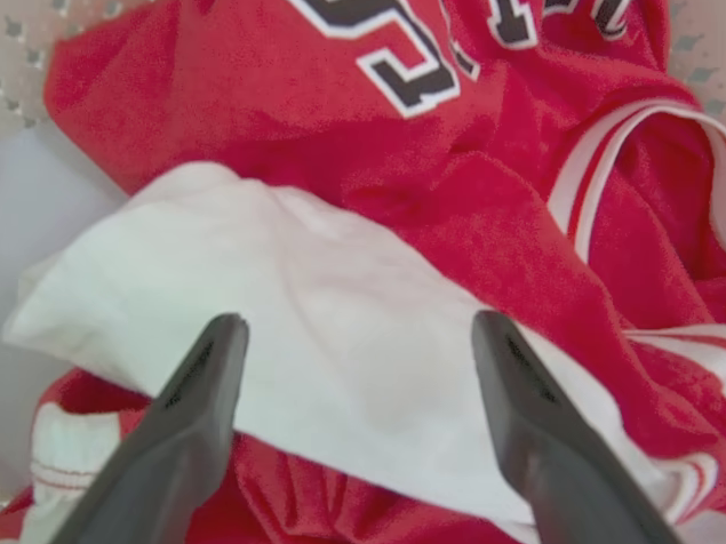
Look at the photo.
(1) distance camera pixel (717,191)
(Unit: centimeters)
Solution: Somewhere near 19 cm.
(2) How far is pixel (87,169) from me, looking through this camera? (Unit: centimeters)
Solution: Roughly 18 cm from the viewpoint.
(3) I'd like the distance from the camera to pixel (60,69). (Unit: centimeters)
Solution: About 16 cm.
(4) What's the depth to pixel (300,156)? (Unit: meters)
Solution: Maybe 0.16 m.
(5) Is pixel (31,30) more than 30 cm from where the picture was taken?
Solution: No.
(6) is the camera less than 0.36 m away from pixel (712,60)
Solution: Yes.
